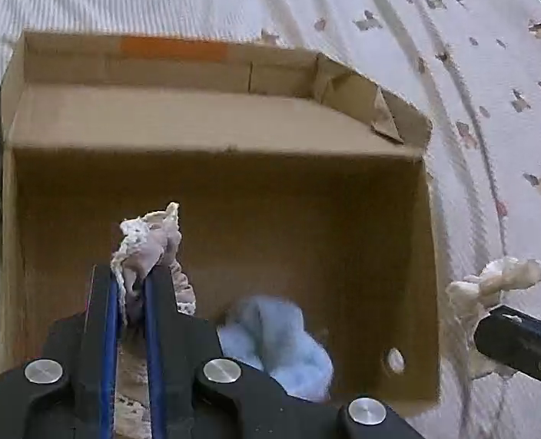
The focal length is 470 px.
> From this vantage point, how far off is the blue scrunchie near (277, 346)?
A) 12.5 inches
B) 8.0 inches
A
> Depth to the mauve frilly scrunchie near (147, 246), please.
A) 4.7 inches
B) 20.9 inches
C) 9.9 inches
A
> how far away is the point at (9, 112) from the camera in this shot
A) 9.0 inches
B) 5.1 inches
A
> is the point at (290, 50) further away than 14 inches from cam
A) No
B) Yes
B
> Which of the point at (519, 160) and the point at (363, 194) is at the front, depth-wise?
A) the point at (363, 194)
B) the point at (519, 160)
A
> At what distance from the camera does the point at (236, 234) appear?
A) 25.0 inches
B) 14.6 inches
B
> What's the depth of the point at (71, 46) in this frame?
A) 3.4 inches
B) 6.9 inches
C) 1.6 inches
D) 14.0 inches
D
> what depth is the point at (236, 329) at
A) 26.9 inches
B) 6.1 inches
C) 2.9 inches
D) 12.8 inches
D
